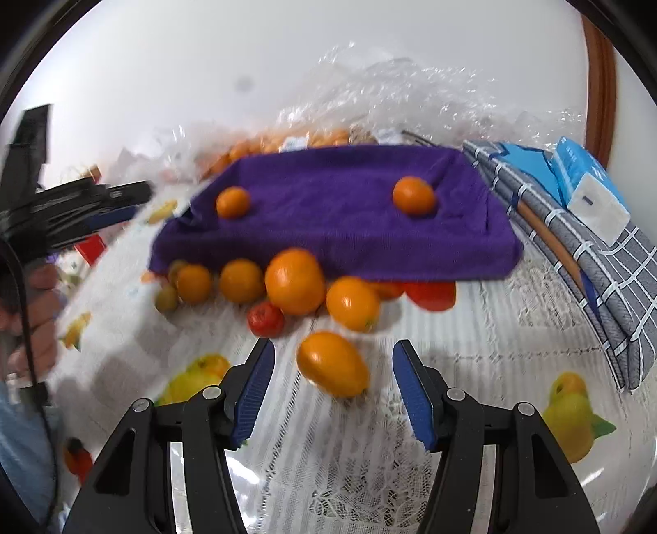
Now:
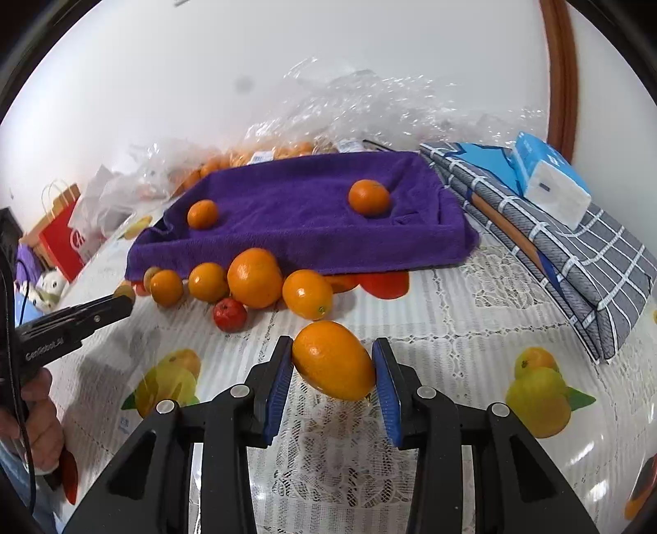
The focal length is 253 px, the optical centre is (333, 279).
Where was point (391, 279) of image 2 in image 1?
[438, 290]
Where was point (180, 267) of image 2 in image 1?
[210, 262]
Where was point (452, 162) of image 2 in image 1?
[498, 165]
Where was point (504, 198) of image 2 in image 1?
[551, 211]
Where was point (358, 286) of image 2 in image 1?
[404, 296]
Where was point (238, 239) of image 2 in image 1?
[274, 234]
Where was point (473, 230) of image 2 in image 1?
[519, 241]
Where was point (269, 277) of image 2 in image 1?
[312, 282]
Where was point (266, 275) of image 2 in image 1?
[309, 281]
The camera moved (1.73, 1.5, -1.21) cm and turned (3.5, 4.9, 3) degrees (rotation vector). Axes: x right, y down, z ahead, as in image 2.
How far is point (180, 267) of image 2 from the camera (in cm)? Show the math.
Match in image 1: (210, 262)
Lens distortion: too large to triangulate
Estimated depth ≈ 21.2 cm
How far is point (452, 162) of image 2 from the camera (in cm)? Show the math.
Match in image 1: (498, 165)
Lens distortion: too large to triangulate
Estimated depth ≈ 24.4 cm
